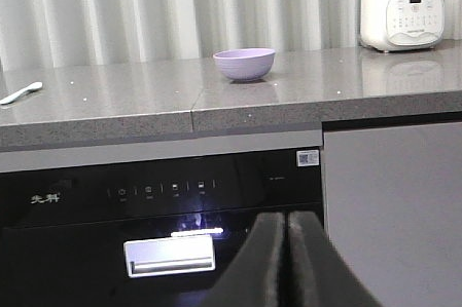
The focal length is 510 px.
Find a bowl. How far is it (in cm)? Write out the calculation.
Pixel: (248, 64)
Endpoints: (216, 65), (272, 65)
Size in the image = 272 - 216 = 56 px
Physical size ≈ 11.6 cm
Depth = focal length × physical size / size in the image = 510 × 11.6 / 56 = 105.6 cm
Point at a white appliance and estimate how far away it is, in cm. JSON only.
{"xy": [401, 17], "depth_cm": 126.4}
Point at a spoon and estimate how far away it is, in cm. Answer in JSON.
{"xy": [35, 86], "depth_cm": 113.1}
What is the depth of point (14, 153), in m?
0.886
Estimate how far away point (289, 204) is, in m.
0.946
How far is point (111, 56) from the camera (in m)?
1.487
